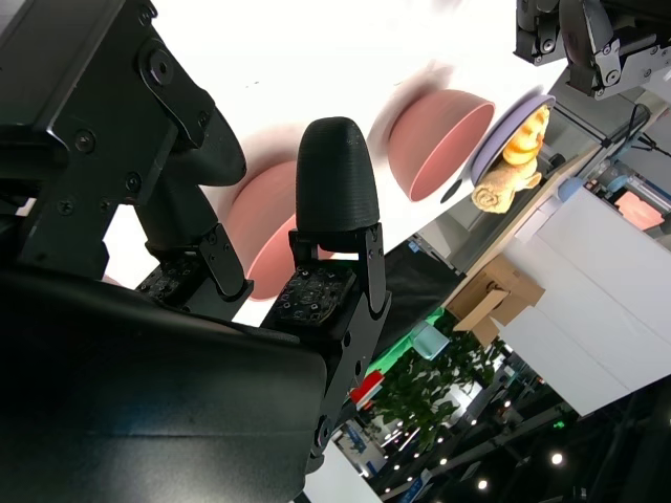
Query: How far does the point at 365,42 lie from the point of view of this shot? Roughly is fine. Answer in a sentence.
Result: Measured from the camera, the point at 365,42 is 0.28 meters away.
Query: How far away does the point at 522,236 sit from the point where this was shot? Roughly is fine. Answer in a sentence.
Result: The estimated depth of the point at 522,236 from the camera is 2.04 meters.
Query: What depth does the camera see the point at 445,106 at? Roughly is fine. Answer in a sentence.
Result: The point at 445,106 is at a depth of 0.38 meters.
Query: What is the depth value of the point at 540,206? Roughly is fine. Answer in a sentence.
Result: The depth of the point at 540,206 is 1.97 meters.
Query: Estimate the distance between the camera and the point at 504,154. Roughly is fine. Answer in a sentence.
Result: The camera sees the point at 504,154 at a depth of 0.71 meters.
